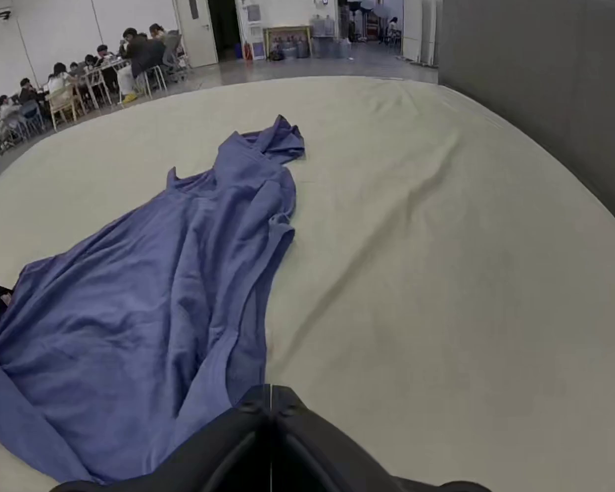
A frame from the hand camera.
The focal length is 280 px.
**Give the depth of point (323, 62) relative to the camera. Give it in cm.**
493.2

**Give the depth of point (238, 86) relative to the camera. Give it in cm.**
93.4

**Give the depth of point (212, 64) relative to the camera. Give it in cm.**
571.3

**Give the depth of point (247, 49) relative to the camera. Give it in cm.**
542.3

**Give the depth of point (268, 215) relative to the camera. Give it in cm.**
31.6

